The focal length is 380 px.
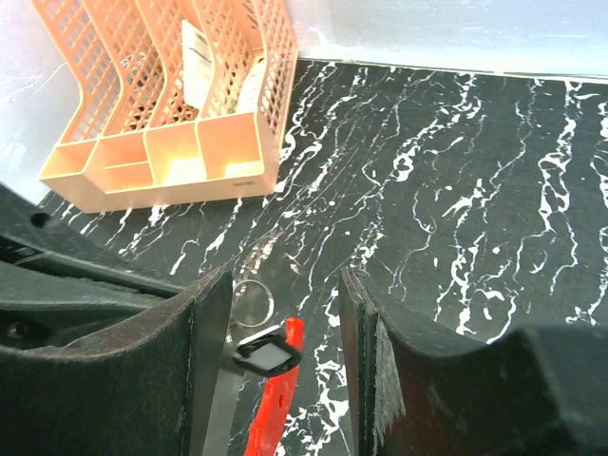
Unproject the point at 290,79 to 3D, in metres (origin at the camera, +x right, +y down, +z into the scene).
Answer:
(-0.023, -0.243, 0.595)

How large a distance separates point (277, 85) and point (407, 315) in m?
0.511

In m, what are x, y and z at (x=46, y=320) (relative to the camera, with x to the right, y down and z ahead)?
(-0.106, 0.037, 0.152)

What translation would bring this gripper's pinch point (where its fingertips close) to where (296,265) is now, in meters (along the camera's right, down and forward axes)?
(-0.001, 0.022, 0.278)

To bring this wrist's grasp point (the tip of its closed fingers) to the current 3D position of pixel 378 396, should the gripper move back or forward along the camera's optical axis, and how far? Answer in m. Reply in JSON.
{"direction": "back", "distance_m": 0.066}

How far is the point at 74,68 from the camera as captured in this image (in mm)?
572

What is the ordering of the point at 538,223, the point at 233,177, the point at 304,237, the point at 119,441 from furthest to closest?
the point at 233,177
the point at 304,237
the point at 538,223
the point at 119,441

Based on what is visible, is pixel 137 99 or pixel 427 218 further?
pixel 137 99

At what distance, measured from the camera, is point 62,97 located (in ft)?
2.130

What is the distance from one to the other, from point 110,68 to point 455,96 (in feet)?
1.851

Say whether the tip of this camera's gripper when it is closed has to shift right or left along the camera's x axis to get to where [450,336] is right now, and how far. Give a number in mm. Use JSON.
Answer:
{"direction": "right", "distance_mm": 38}

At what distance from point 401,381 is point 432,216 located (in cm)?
37.0

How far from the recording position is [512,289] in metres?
0.347

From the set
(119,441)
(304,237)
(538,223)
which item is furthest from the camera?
(304,237)

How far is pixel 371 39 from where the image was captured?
1.881 ft

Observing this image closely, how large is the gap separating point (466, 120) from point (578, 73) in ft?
0.474

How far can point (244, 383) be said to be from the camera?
374 mm

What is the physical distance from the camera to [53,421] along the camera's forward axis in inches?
1.78

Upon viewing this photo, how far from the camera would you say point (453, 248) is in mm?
385

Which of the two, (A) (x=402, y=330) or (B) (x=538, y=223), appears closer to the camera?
(A) (x=402, y=330)

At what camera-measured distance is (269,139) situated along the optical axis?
0.488 m

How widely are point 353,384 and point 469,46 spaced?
1.755 ft

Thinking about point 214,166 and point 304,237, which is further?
point 214,166

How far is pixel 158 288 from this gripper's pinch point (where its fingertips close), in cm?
5.1

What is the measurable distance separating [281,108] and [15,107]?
0.438 metres

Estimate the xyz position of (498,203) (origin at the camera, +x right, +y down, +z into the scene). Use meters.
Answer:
(0.206, -0.030, 0.396)

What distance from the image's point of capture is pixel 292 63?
60.9 centimetres
